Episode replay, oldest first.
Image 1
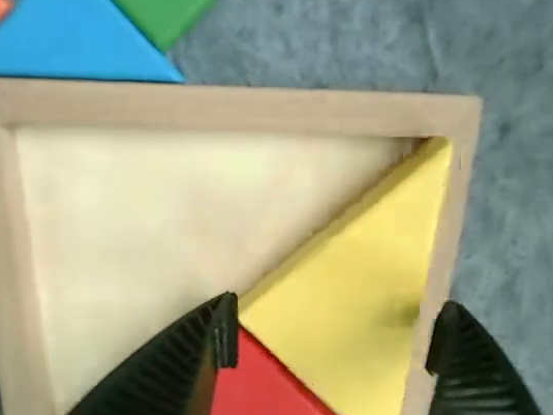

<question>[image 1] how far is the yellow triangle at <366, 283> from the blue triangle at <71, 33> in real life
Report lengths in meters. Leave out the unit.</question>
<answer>0.091</answer>
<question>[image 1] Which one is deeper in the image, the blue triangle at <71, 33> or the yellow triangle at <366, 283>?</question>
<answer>yellow triangle</answer>
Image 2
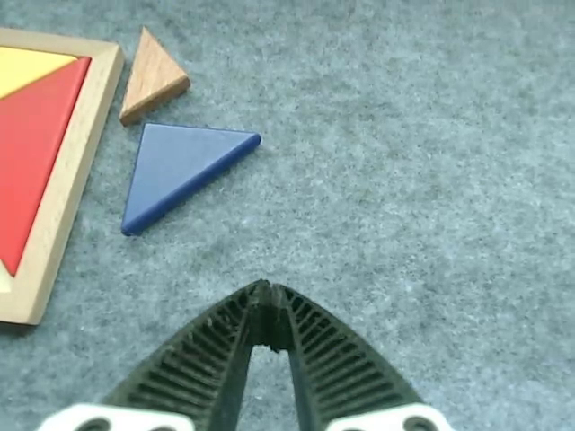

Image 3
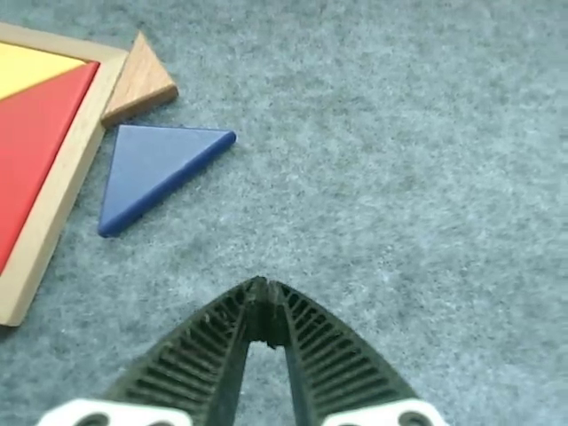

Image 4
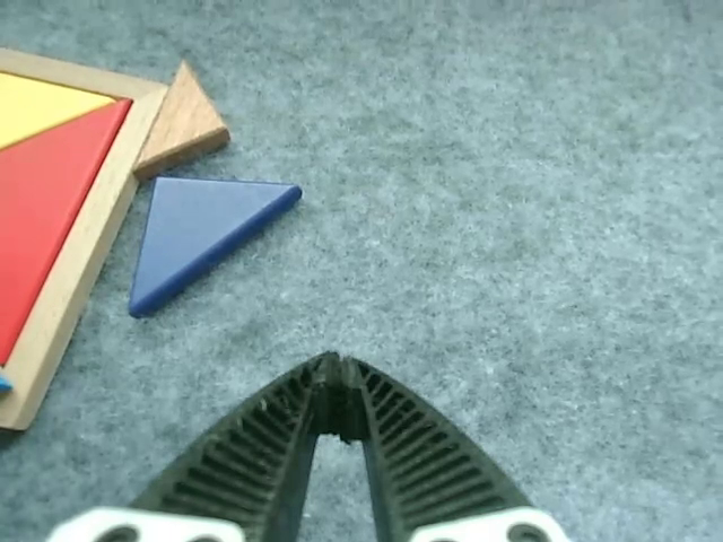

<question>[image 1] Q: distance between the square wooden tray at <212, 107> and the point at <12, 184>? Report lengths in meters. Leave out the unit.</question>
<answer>0.051</answer>
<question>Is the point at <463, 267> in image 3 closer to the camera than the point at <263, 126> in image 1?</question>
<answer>No</answer>
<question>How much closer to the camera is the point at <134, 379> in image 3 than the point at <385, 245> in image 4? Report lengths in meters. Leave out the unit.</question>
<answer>0.089</answer>
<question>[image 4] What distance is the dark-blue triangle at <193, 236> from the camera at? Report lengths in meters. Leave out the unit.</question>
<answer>0.159</answer>
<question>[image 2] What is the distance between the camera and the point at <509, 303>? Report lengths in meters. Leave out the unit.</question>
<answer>0.155</answer>
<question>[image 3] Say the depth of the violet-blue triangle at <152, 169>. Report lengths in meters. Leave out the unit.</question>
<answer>0.157</answer>
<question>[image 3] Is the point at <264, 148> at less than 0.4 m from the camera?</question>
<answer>Yes</answer>
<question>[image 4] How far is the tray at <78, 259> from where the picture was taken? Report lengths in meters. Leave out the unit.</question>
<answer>0.155</answer>
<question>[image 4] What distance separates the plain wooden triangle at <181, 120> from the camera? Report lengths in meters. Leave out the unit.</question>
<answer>0.175</answer>
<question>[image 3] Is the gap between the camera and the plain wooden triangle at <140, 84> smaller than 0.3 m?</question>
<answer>Yes</answer>
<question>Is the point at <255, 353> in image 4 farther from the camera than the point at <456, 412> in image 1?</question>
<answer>Yes</answer>
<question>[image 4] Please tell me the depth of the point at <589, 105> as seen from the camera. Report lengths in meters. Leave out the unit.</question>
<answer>0.199</answer>
